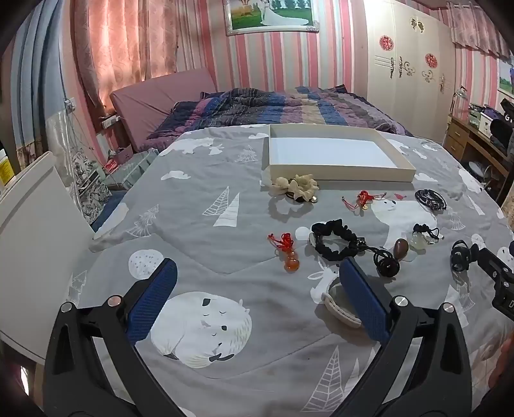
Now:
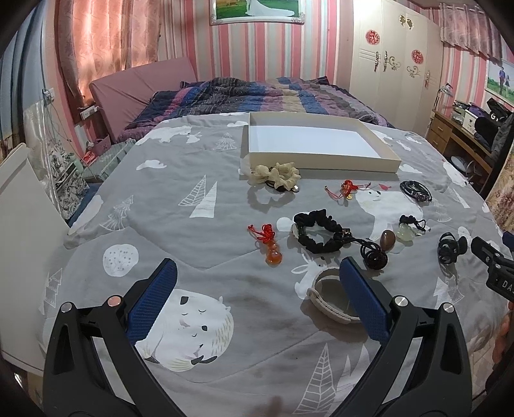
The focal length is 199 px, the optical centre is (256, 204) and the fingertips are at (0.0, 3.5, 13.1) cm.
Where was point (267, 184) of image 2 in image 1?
[286, 195]
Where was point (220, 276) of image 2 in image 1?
[239, 281]
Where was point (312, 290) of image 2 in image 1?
[326, 295]
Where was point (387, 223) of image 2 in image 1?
[401, 232]
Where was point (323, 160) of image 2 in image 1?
[340, 171]
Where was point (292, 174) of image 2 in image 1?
[310, 186]
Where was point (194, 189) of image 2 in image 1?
[218, 200]
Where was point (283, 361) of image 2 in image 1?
[295, 361]
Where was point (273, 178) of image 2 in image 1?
[293, 189]
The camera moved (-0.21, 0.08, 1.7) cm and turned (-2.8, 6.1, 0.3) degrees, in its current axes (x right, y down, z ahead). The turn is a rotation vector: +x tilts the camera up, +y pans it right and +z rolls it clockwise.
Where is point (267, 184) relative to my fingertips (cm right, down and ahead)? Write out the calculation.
Same point in image 1: (286, 195)
Lens distortion: small
Corrected for the turn = (286, 195) rotated by (2.8, -6.1, -0.3) degrees = (265, 185)
Parallax in x = 265 − 267 = -2 px, too small to triangulate
Estimated depth ≈ 32.0 cm
Right of the camera = (x − centre x) × depth / focal length = (267 − 256) × 32.0 / 199 = 1.8 cm
Down from the camera = (y − centre y) × depth / focal length = (184 − 204) × 32.0 / 199 = -3.2 cm
Offset = (right, down, depth) − fingertips = (1.8, -3.2, 32.0) − (0.0, 3.5, 13.1) = (1.8, -6.7, 18.9) cm
Between the fingers? no
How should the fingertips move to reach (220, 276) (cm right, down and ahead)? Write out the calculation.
Same point in image 1: (239, 281)
Lens distortion: small
Corrected for the turn = (239, 281) rotated by (2.8, -6.1, -0.3) degrees = (218, 271)
Parallax in y = 271 − 276 = -5 px, too small to triangulate
Estimated depth ≈ 20.6 cm
Right of the camera ≈ -4.0 cm
Down from the camera ≈ 7.9 cm
Offset = (right, down, depth) − fingertips = (-4.0, 7.9, 20.6) − (0.0, 3.5, 13.1) = (-4.0, 4.4, 7.5) cm
Between the fingers? no
